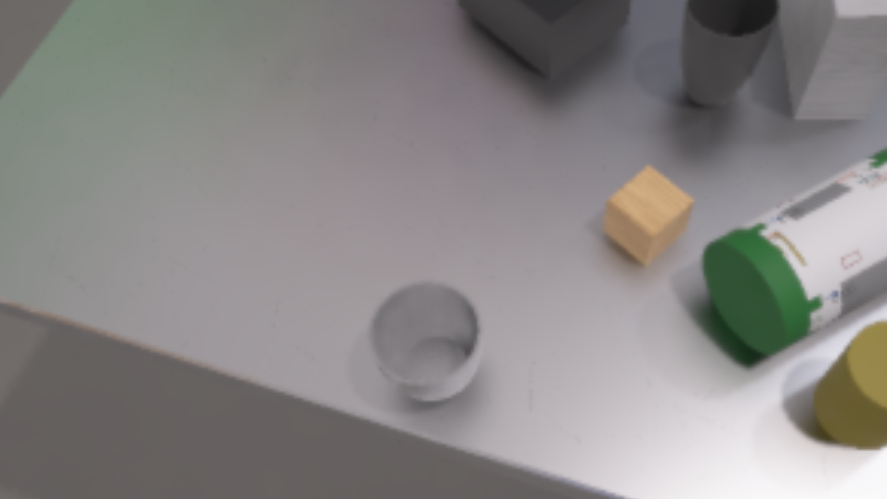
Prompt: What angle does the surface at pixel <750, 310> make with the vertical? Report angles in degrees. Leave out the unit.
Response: 0

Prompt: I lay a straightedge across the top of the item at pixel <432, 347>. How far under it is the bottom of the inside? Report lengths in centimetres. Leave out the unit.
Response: 4.5

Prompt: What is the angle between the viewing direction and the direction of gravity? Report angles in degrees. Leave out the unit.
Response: 31

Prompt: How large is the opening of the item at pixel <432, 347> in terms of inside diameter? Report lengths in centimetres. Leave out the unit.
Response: 5.4

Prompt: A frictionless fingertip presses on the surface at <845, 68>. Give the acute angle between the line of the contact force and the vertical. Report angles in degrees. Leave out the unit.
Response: 90

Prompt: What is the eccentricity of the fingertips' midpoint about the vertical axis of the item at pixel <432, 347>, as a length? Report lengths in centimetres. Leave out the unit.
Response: 14.0

